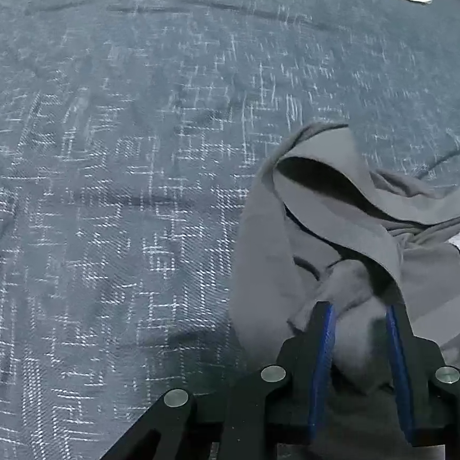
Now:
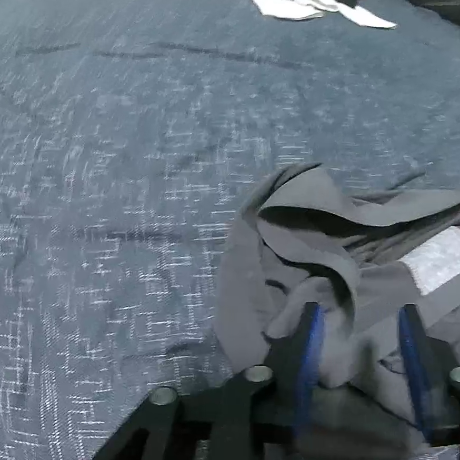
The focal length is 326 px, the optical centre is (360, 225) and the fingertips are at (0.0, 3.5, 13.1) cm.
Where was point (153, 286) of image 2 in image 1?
[159, 261]
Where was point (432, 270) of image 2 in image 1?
out of view
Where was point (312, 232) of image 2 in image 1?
[342, 202]
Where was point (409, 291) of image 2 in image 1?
[459, 277]
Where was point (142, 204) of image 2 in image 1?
[150, 164]
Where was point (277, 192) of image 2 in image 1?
[294, 149]
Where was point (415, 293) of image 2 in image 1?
out of view
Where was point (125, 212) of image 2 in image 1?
[130, 172]
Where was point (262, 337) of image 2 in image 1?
[288, 326]
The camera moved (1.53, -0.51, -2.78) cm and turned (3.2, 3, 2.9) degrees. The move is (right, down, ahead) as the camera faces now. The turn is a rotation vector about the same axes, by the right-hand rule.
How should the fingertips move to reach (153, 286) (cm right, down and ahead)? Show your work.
Same point in image 1: (159, 261)
Lens distortion: too large to triangulate
Estimated depth ≈ 14.6 cm
Right of the camera ≈ -11.0 cm
Down from the camera ≈ 3.2 cm
From the fingertips = (right, down, depth) - fingertips = (-11.0, 3.2, 14.6) - (0.0, 3.5, 13.1) = (-11.0, -0.3, 1.5) cm
Between the fingers? no
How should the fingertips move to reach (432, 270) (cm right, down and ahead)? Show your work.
Same point in image 1: out of view, so can't triangulate
Estimated depth ≈ 21.6 cm
Right of the camera = (x - centre x) × depth / focal length = (432 - 360) × 21.6 / 326 = 4.8 cm
Down from the camera = (y - centre y) × depth / focal length = (270 - 225) × 21.6 / 326 = 3.0 cm
From the fingertips = (right, down, depth) - fingertips = (4.8, 3.0, 21.6) - (0.0, 3.5, 13.1) = (4.8, -0.5, 8.5) cm
Between the fingers? no
